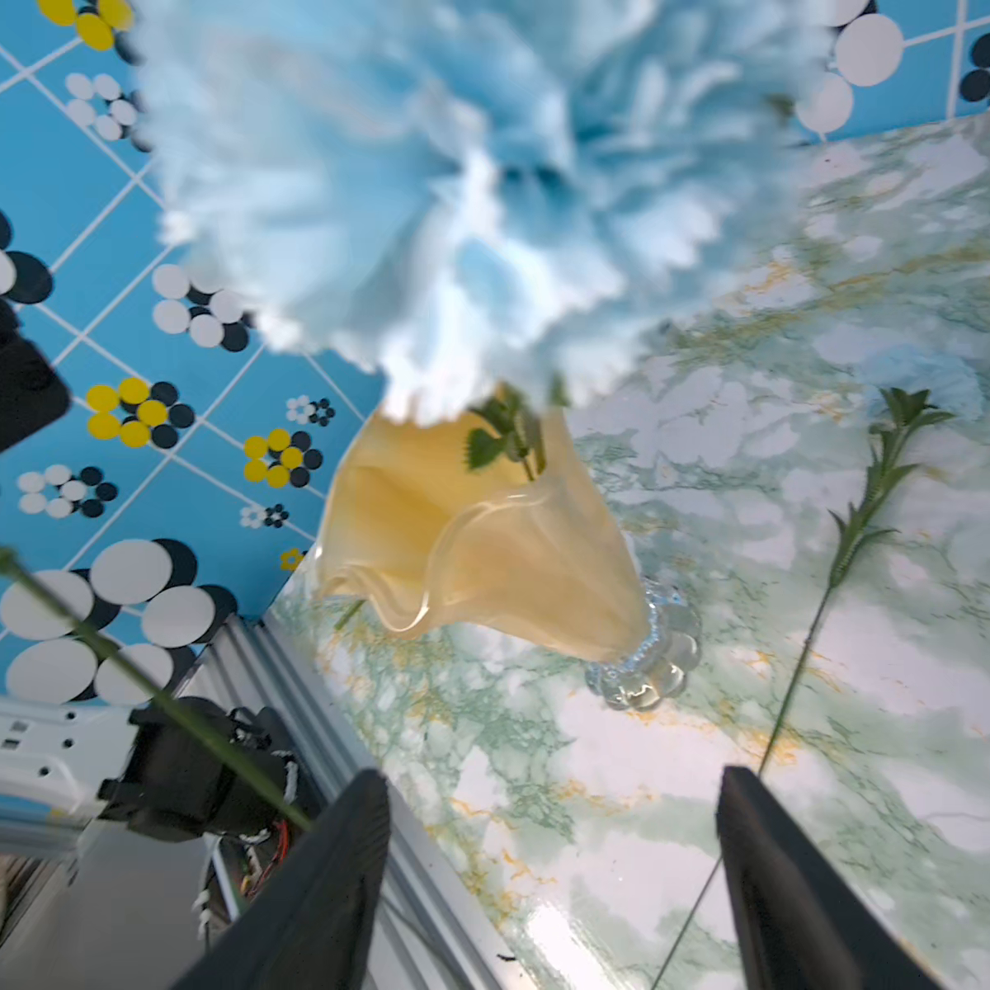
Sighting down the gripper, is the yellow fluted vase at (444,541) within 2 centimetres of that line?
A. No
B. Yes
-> A
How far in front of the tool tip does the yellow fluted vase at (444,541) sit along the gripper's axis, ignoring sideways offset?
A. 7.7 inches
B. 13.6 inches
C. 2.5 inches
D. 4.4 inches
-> D
